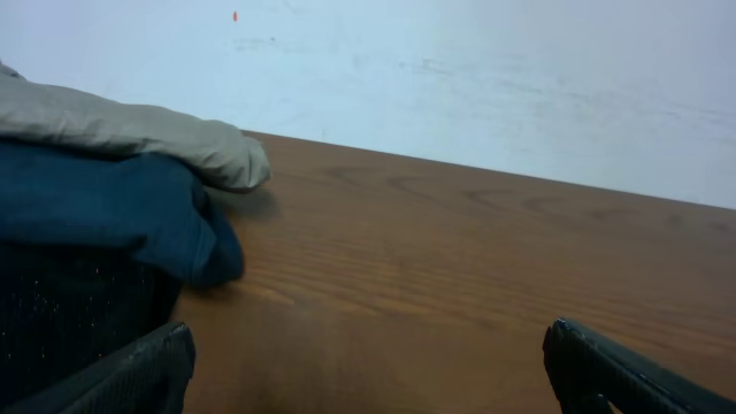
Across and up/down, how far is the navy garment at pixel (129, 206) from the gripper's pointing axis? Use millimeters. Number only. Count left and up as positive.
+143, -24
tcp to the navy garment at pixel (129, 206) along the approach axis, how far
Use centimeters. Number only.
12.8
